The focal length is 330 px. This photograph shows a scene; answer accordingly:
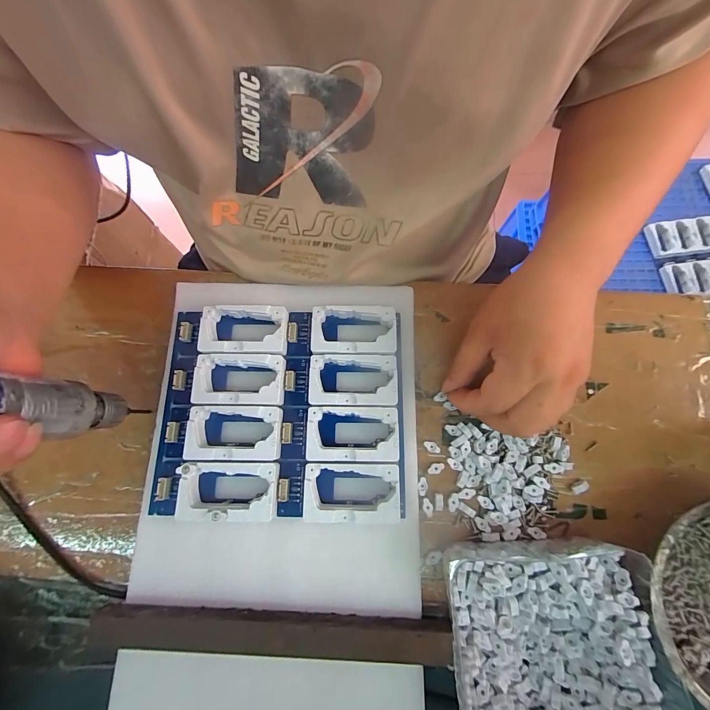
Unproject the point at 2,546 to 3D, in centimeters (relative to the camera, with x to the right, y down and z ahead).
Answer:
(-27.1, 14.7, 25.2)

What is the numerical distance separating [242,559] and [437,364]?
0.698 feet

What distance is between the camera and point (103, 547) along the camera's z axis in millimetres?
252

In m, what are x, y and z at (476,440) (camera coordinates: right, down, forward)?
(0.098, 0.069, 0.265)

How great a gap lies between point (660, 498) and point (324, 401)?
270mm

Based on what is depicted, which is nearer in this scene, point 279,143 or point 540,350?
point 540,350

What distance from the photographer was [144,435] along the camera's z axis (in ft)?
0.89

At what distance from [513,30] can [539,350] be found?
0.16m

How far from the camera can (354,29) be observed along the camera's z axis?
0.519 feet

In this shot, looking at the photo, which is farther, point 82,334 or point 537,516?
point 82,334

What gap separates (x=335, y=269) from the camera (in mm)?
275

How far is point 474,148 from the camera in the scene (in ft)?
0.67

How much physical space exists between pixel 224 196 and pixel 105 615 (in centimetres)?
30.4

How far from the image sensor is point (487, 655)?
0.727 ft

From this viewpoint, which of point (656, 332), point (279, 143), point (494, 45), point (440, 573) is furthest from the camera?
point (656, 332)

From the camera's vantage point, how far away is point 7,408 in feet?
0.52

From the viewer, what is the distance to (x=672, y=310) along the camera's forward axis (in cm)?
29.3

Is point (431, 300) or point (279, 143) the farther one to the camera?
point (431, 300)

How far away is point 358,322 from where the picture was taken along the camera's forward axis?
0.930 feet

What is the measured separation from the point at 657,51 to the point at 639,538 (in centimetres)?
33.4

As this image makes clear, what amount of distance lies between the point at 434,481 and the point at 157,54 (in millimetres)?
318

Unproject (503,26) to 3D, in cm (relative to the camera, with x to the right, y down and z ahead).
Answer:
(7.0, -15.5, 15.4)

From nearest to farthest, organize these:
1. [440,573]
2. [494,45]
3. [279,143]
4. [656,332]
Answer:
[494,45]
[279,143]
[440,573]
[656,332]
